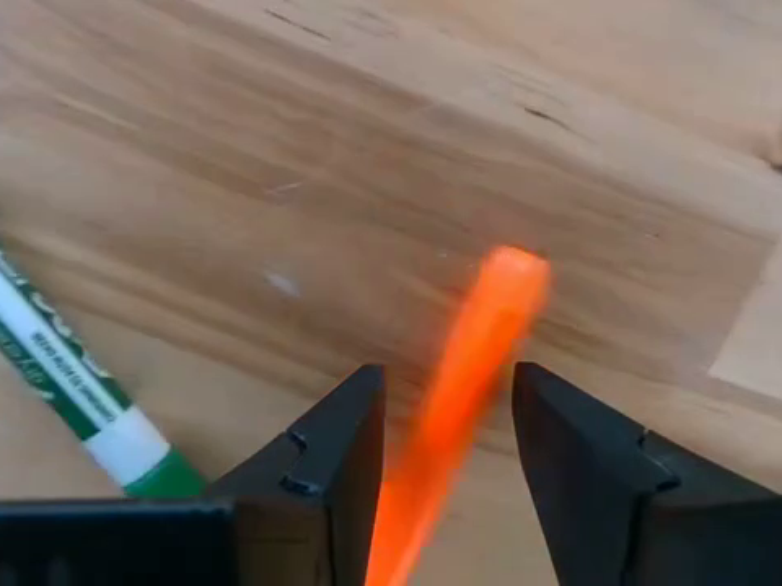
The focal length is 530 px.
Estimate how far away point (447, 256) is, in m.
0.107
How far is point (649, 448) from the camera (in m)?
0.070
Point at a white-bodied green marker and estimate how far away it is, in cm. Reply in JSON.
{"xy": [23, 331], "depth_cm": 9.2}
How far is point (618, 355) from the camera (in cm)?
11.8
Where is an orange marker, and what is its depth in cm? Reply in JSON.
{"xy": [463, 383], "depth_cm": 11.2}
